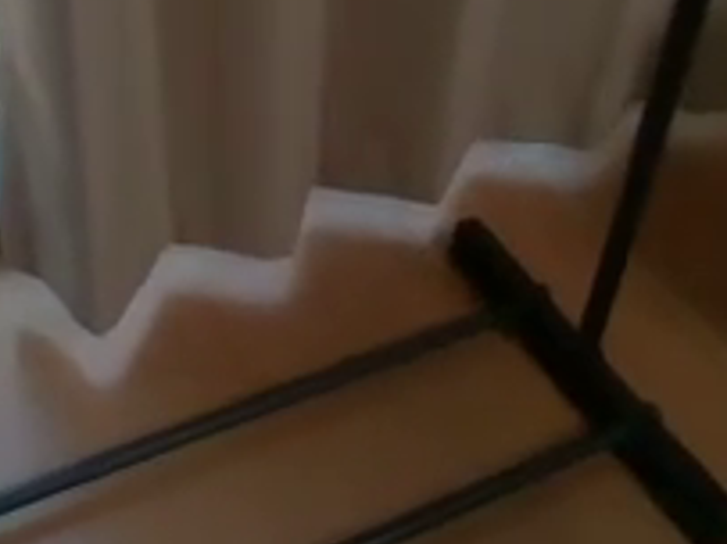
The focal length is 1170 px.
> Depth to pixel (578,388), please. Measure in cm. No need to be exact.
111 cm.
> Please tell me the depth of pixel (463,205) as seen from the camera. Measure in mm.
1313 mm.
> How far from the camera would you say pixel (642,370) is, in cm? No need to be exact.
116 cm.
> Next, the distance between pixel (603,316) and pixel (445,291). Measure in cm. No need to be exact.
20 cm.
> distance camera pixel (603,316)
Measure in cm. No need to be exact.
107 cm.
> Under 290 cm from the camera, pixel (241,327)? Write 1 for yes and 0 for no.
1
